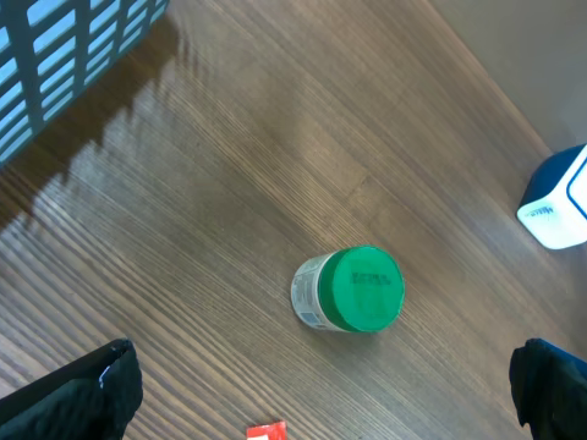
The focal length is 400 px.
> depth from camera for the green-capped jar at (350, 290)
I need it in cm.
29.2 cm
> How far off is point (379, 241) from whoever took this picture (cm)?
41.3 cm
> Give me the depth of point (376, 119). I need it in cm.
44.6 cm
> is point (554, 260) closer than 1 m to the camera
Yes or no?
Yes
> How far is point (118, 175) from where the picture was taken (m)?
0.327 m
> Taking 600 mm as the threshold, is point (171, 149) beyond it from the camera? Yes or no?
No
